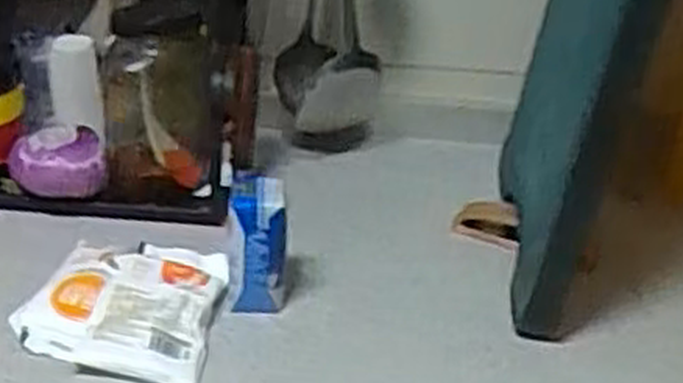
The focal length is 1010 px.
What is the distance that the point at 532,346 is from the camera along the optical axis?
0.84 meters

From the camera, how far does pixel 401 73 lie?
1153mm

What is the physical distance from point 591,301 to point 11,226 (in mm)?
554

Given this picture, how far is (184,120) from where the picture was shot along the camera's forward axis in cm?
114.1

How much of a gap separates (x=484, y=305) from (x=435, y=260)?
0.08 metres

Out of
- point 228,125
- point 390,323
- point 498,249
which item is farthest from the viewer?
point 228,125

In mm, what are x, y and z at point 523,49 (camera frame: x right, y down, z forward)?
(186, -148, 1091)

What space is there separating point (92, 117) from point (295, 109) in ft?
0.72

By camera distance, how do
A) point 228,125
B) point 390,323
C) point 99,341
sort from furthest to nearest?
point 228,125, point 390,323, point 99,341

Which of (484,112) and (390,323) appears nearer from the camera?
(390,323)

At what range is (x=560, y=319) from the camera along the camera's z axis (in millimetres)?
848

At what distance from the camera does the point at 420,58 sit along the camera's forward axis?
113.6 centimetres

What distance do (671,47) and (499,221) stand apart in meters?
0.21

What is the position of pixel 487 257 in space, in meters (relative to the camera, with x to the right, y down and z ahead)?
(0.130, 0.060, 0.950)

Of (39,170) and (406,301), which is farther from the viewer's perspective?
(39,170)

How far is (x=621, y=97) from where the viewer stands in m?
0.99

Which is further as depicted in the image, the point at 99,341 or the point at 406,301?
the point at 406,301

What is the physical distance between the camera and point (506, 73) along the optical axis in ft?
3.69

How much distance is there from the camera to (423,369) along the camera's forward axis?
31.68 inches

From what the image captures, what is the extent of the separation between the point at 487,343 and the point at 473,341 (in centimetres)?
1.1

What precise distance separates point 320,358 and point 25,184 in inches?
14.75

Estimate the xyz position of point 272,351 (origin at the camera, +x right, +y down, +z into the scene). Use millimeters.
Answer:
(-56, 129, 815)

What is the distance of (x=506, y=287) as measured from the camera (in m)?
0.91
